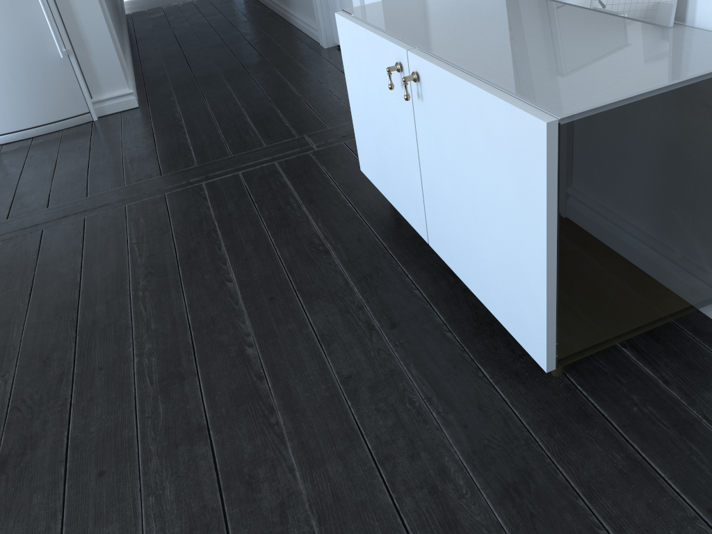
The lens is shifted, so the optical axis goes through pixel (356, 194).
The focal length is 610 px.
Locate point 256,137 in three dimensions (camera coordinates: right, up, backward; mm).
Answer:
(-515, 293, -3162)

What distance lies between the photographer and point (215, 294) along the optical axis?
2026 mm

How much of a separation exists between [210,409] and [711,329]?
1308mm

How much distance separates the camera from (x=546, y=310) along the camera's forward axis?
50.7 inches

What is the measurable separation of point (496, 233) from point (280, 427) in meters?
0.71

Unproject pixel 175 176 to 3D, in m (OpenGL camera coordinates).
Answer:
(-0.85, 0.08, -2.87)

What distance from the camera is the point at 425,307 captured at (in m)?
1.81

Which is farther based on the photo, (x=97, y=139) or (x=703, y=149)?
(x=703, y=149)

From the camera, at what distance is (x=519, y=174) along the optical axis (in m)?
1.23

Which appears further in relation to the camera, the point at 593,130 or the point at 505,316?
the point at 593,130

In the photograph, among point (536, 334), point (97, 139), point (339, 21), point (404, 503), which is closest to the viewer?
point (404, 503)

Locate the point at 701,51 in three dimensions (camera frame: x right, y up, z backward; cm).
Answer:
(408, 168, -722)

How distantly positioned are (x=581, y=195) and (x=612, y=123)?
44.5 inches

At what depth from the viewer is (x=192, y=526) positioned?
4.30 feet

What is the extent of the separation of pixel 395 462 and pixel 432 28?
5.03 m

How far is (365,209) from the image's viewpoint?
2.36 m

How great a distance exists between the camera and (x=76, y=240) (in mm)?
2487

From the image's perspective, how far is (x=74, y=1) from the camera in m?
3.55

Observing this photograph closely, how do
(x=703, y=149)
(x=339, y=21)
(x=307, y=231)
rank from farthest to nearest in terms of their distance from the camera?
(x=703, y=149) → (x=307, y=231) → (x=339, y=21)

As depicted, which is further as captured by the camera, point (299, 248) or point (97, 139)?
point (97, 139)

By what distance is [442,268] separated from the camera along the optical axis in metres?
1.96

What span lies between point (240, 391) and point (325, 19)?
3.25 m

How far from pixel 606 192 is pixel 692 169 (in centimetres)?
120
